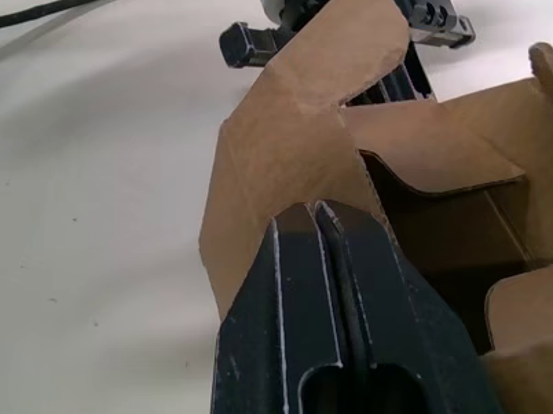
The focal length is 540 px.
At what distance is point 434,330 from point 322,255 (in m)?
0.02

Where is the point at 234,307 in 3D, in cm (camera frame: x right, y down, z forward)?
(-0.5, 1.3, 6.9)

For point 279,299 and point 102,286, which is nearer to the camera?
point 279,299

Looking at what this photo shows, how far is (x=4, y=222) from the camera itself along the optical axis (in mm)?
178

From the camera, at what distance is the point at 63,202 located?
0.18 m

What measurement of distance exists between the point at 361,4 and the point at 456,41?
11.5cm

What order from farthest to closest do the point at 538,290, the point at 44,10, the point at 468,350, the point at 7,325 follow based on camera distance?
1. the point at 44,10
2. the point at 7,325
3. the point at 538,290
4. the point at 468,350

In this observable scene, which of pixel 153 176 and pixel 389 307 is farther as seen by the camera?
pixel 153 176

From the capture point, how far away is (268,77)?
122 mm

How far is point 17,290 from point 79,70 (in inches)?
3.71

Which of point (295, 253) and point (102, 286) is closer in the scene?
point (295, 253)

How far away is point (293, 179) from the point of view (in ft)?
0.37

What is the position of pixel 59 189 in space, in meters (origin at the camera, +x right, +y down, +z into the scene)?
(-0.076, -0.006, 0.187)

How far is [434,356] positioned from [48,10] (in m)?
0.23

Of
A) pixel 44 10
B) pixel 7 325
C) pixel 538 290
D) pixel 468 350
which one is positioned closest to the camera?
pixel 468 350

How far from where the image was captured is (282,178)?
4.45 inches

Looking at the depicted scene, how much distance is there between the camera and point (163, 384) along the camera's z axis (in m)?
0.16

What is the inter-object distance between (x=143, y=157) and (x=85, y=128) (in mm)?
26

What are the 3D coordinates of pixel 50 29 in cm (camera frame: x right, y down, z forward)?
(-9.6, -7.5, 22.3)

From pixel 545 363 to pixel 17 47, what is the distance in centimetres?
22.2

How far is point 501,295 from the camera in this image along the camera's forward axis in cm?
10.2

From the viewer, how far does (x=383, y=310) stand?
0.216ft

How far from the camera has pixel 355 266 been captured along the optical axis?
0.234ft
